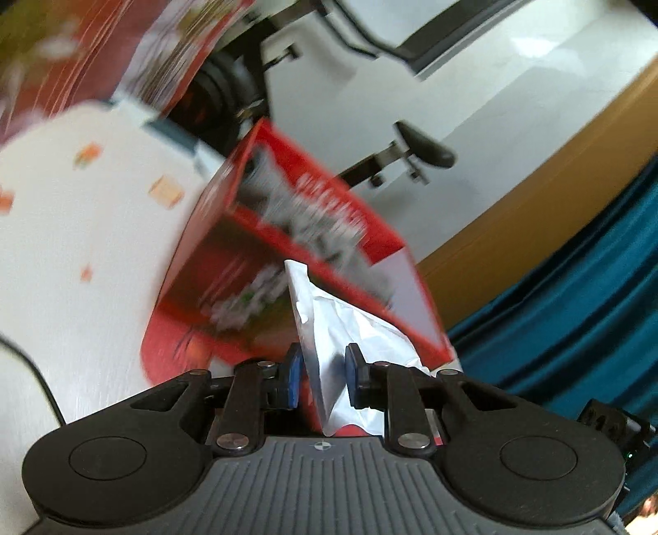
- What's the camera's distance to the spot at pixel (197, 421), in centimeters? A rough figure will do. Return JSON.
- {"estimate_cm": 7}
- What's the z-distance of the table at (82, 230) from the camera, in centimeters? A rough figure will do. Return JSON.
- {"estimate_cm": 21}
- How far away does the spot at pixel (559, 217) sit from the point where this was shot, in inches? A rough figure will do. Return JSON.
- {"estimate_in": 30}
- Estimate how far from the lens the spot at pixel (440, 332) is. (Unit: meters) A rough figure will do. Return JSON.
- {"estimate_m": 0.37}
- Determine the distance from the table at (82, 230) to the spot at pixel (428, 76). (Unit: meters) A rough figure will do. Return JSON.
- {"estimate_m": 1.29}
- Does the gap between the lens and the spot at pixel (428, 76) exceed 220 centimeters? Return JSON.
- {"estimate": false}
